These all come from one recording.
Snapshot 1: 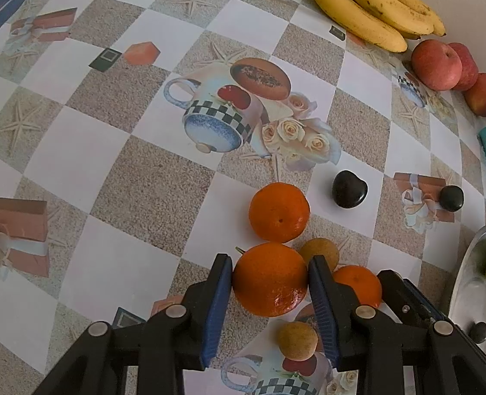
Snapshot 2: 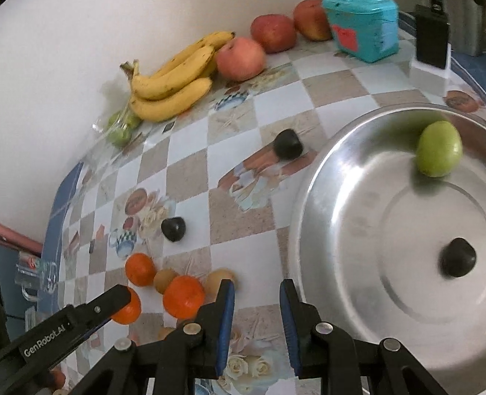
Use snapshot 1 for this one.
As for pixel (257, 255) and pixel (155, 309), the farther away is pixel (155, 309).
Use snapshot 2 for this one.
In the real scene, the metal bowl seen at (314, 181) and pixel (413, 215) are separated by 8.5 cm, point to point.
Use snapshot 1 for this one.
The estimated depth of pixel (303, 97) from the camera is 21.1 cm.
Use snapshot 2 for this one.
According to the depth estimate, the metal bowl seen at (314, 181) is 15.7 cm from the camera.
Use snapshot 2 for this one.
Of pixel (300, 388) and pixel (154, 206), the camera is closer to pixel (300, 388).
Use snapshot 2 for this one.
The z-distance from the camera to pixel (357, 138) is 16.1 cm.
